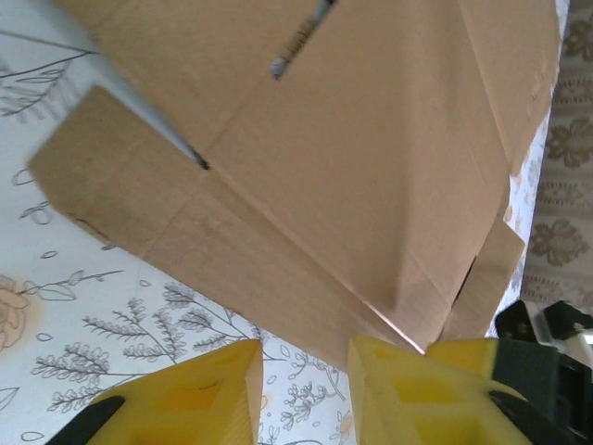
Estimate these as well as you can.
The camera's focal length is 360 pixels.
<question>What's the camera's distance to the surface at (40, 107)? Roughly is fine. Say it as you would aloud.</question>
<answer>One hundred sixteen millimetres</answer>
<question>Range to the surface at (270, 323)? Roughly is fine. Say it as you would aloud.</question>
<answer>One hundred ninety-four millimetres</answer>
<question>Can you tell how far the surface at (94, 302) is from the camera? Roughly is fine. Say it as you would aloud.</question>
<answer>One hundred thirty-seven millimetres</answer>
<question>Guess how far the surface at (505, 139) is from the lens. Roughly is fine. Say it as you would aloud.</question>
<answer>Three hundred fifty-four millimetres</answer>
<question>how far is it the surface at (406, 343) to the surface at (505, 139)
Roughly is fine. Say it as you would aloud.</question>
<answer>Two hundred twenty-three millimetres</answer>
